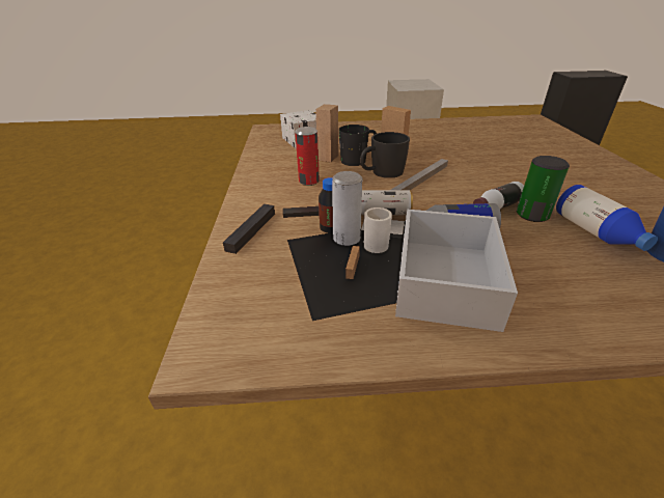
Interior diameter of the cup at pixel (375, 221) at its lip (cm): 4
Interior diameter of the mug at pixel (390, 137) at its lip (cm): 9
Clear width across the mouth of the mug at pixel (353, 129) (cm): 8
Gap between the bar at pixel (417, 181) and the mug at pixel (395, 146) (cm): 4
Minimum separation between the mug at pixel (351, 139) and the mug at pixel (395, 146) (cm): 3
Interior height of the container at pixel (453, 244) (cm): 7
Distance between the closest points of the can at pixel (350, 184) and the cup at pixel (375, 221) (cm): 1
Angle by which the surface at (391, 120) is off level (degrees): 90
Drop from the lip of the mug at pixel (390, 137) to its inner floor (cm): 9
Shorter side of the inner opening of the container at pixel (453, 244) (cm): 14
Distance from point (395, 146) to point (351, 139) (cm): 14
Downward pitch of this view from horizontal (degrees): 35
